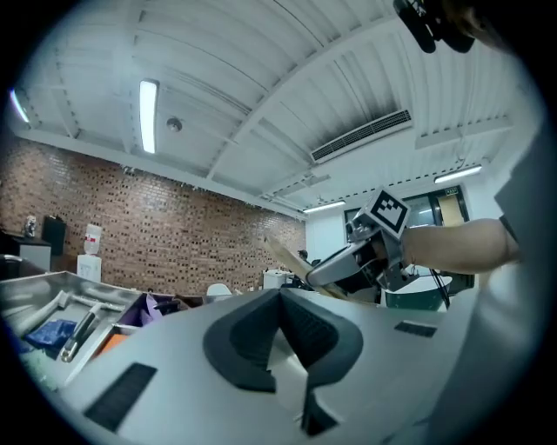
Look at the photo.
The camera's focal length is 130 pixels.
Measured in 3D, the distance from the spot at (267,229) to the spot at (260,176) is 2.02 meters.
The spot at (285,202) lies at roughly 5.50 meters from the camera.
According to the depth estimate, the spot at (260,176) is 4.03 meters from the camera.
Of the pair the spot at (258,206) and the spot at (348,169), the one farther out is the spot at (258,206).
